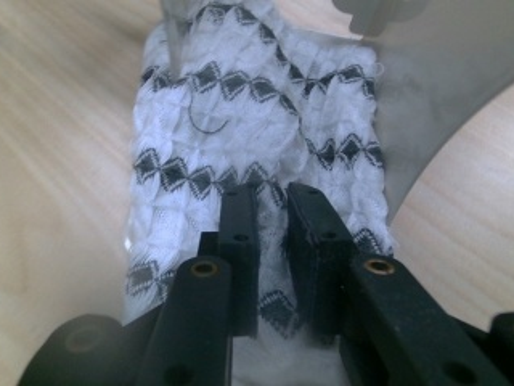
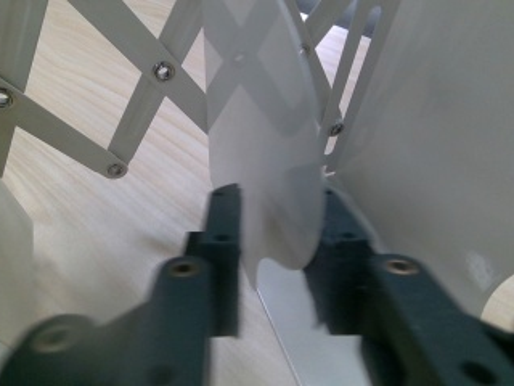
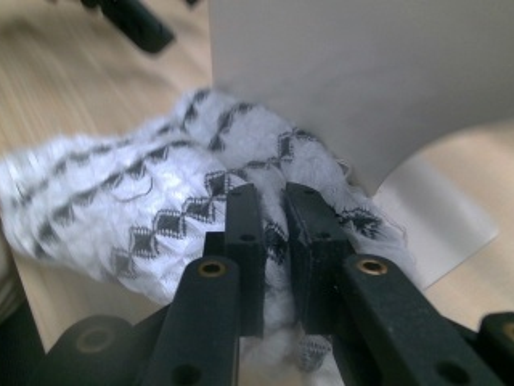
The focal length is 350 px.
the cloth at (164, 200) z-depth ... 109 millimeters
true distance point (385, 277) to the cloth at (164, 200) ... 69 millimeters
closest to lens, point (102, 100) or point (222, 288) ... point (222, 288)
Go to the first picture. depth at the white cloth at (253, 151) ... 119 millimeters
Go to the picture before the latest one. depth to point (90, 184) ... 224 millimeters
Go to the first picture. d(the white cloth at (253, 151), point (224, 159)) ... 10 millimeters
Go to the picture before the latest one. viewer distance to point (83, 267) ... 189 millimeters
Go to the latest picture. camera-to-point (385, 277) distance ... 67 millimeters
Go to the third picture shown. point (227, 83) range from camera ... 163 millimeters
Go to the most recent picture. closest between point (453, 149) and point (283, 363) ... point (283, 363)
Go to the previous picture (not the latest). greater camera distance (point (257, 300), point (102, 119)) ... point (102, 119)
